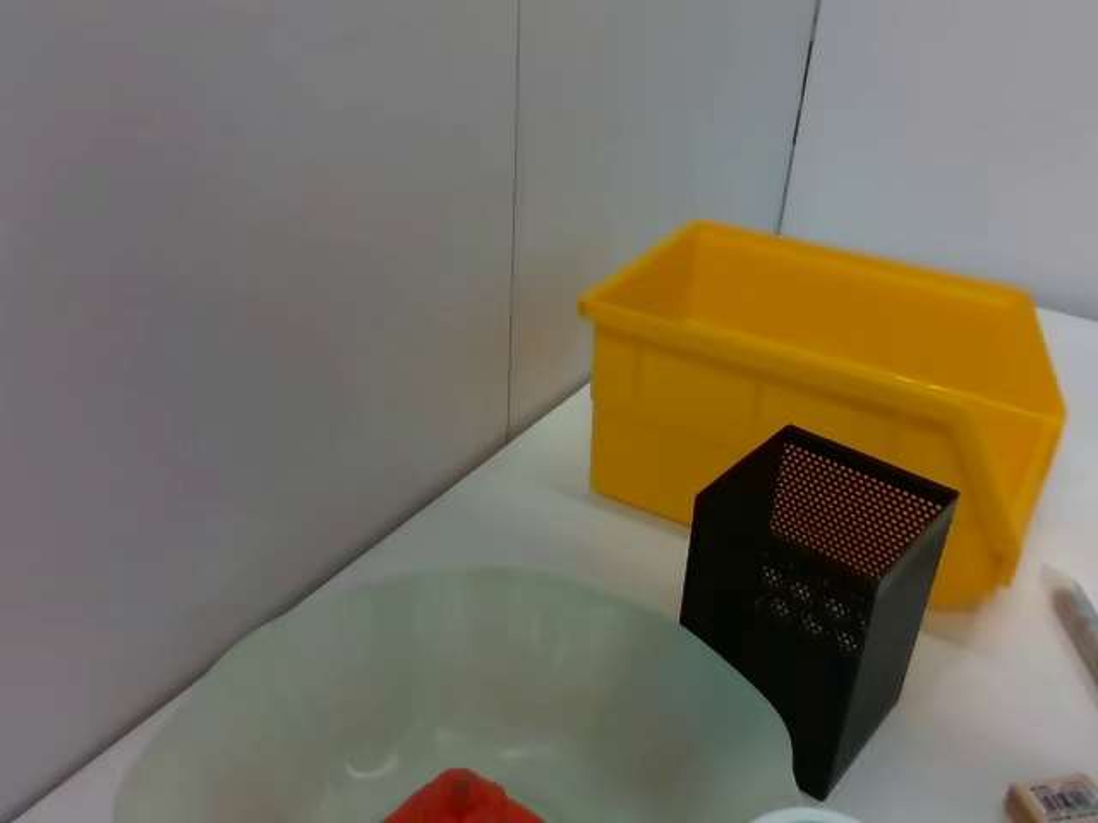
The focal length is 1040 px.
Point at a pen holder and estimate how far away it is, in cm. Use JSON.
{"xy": [815, 619], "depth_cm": 36.5}
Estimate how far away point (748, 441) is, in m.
0.494
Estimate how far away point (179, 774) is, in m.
0.340
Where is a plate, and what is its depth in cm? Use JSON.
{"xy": [517, 669], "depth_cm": 41.4}
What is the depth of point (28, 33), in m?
0.299
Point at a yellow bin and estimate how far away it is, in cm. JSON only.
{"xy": [808, 378], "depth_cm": 45.5}
